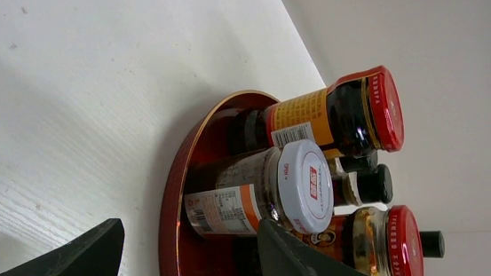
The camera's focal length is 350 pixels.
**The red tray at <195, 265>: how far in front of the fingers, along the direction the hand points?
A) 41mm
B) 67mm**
A

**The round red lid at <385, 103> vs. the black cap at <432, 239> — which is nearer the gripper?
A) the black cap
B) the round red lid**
B

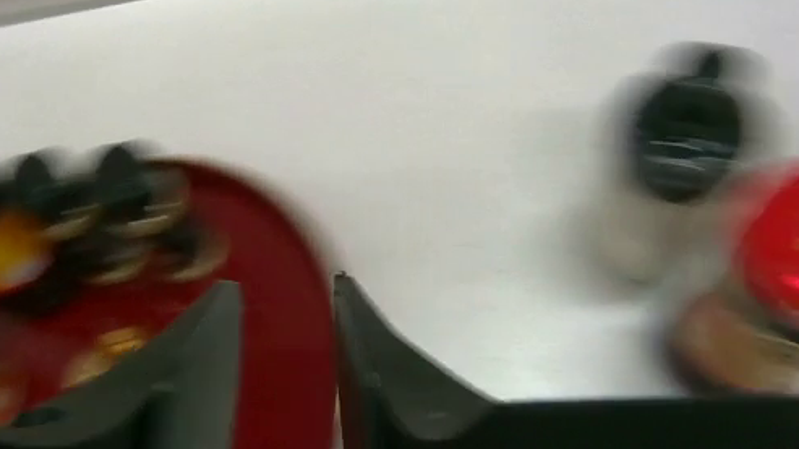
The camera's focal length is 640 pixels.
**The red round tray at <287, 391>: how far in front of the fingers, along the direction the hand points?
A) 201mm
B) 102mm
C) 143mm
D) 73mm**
D

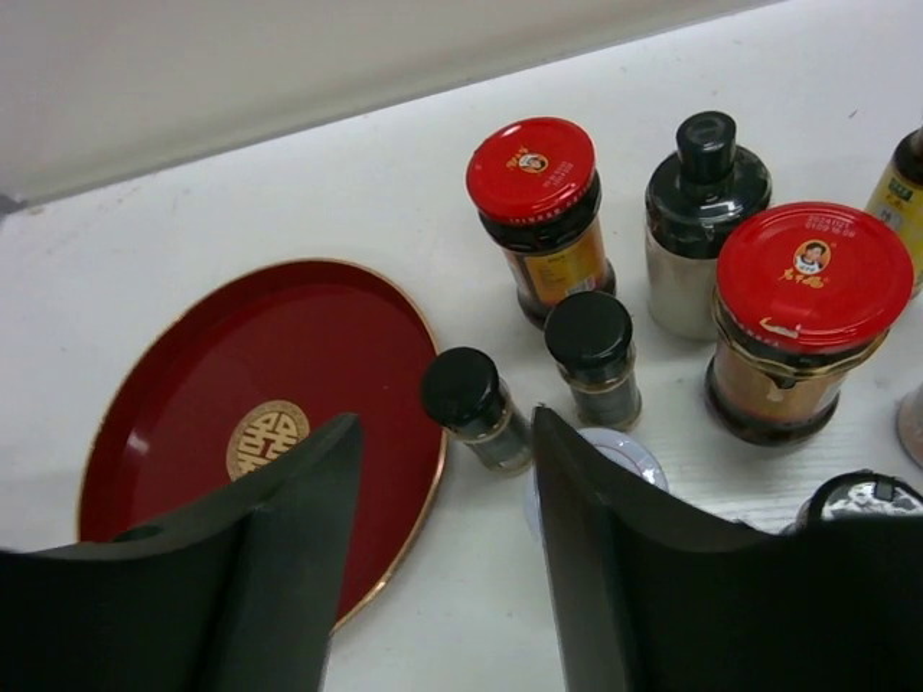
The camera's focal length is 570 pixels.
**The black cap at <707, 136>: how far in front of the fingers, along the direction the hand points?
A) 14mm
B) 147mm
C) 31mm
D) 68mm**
B

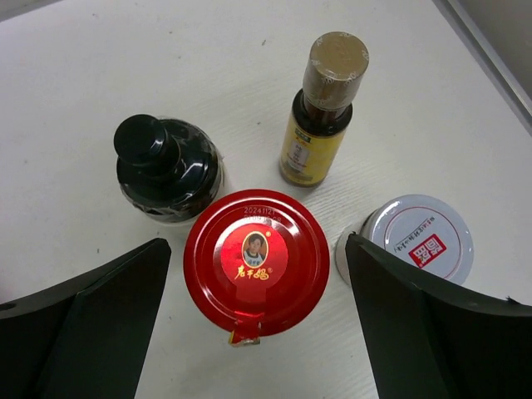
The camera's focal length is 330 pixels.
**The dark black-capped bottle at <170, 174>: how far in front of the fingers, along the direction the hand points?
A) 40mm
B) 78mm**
A

